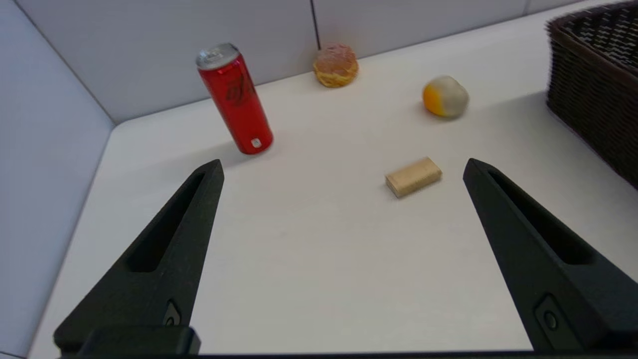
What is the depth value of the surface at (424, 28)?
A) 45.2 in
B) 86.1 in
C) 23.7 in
C
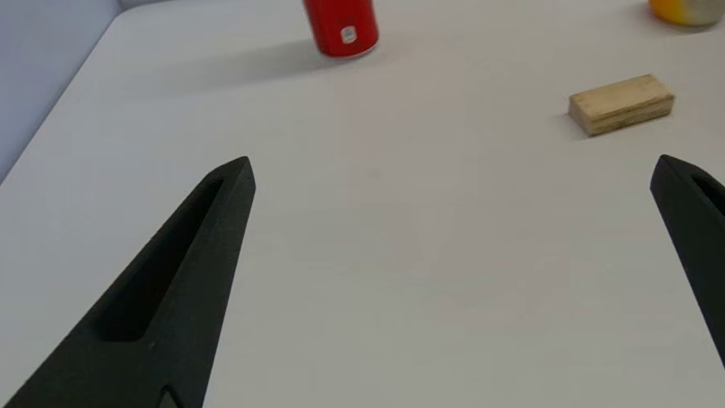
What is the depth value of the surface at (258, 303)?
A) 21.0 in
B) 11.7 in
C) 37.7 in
B
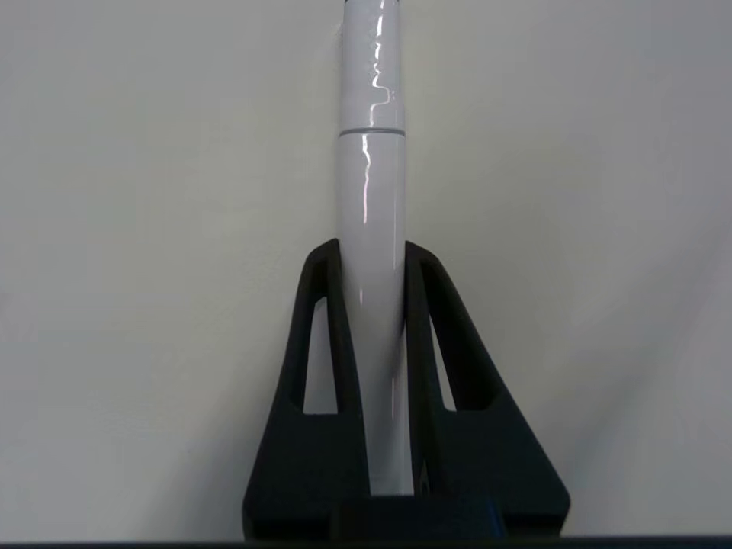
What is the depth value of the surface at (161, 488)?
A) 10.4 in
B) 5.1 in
B
